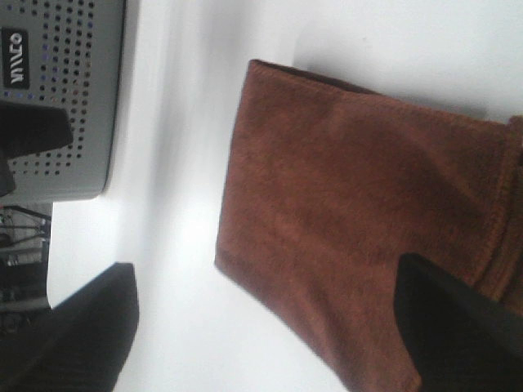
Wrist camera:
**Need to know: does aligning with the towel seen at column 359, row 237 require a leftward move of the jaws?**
No

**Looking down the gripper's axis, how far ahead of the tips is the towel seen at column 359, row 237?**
Approx. 41 mm

